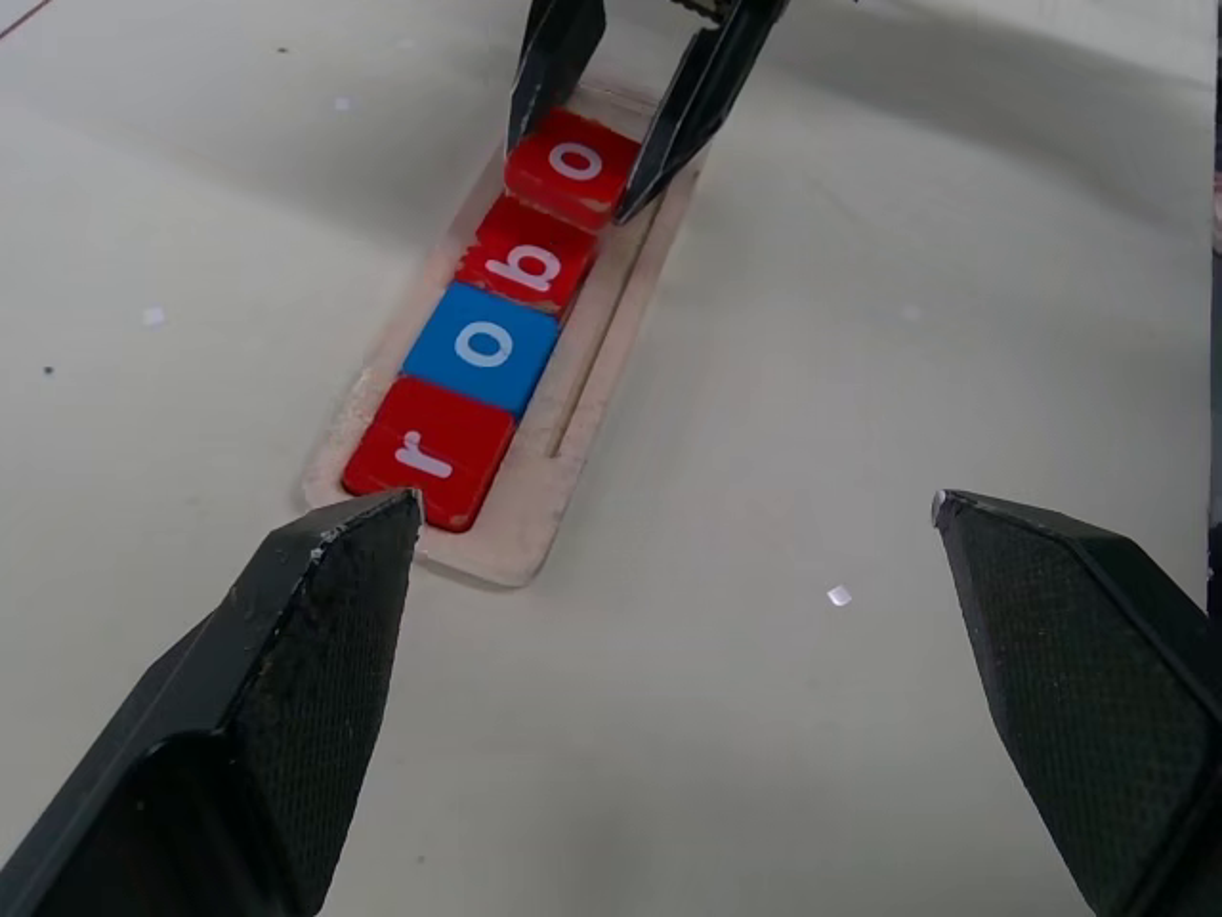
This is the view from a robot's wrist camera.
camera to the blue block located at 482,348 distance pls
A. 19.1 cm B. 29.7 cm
A.
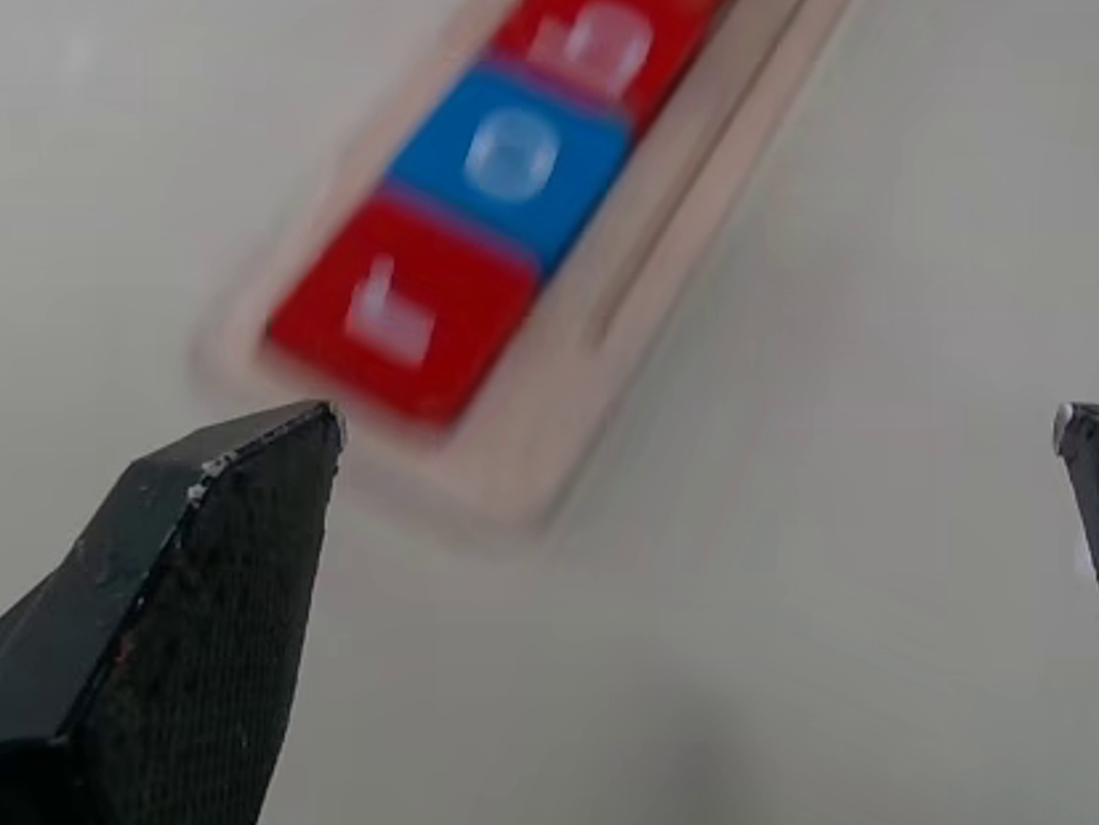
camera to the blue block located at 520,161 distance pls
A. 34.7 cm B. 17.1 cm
B.
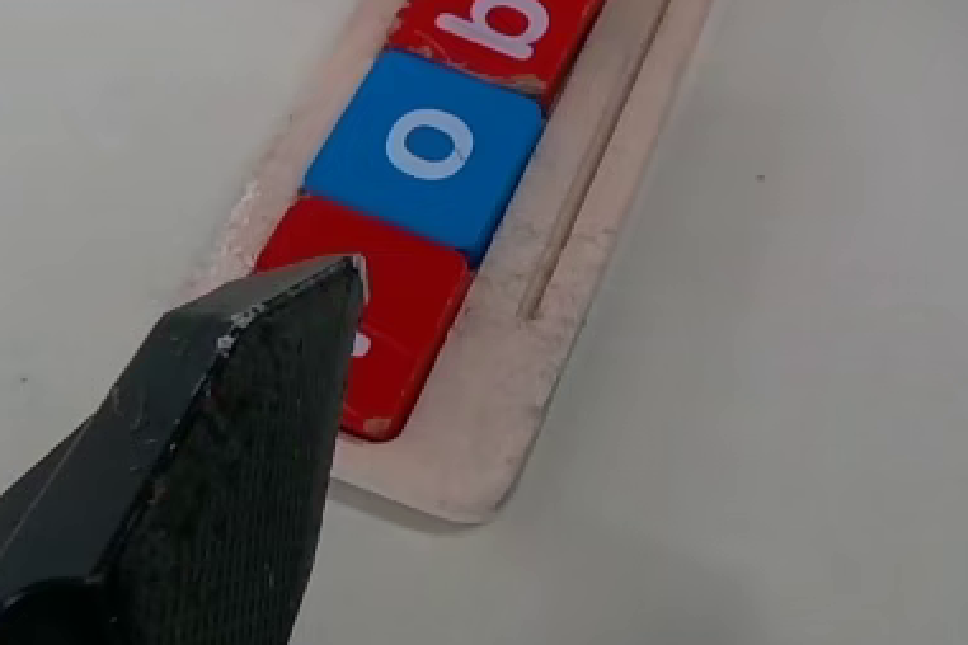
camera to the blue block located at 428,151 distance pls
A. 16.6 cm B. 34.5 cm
A.
